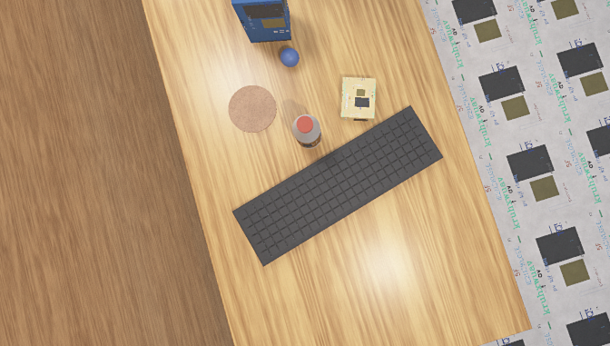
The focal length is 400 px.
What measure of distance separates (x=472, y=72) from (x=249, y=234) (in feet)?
4.672

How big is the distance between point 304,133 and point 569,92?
1604mm

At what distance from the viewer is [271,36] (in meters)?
0.840

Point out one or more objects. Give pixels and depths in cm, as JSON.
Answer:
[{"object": "bottle", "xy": [307, 131], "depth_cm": 71.0}, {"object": "ball", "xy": [290, 57], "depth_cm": 81.9}, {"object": "coaster", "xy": [252, 108], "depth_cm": 85.1}, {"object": "box", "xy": [358, 99], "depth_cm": 81.0}]

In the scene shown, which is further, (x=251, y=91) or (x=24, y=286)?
(x=251, y=91)

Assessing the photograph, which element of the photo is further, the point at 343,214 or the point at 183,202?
the point at 183,202

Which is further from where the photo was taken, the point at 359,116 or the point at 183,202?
the point at 183,202

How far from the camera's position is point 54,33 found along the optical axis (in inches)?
32.34

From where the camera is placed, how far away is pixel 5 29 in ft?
2.243

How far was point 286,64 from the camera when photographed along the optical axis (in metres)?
0.832

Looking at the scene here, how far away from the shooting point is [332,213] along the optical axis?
2.648ft

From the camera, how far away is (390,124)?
0.814 m

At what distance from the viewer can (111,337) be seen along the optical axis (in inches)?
28.01

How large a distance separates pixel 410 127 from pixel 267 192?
0.328 metres

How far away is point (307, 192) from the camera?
815 millimetres

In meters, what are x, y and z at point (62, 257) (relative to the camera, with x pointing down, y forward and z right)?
(0.132, 0.653, -0.379)

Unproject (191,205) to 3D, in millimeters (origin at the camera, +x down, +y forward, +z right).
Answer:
(102, 1284, -358)

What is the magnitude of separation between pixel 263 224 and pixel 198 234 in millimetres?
525
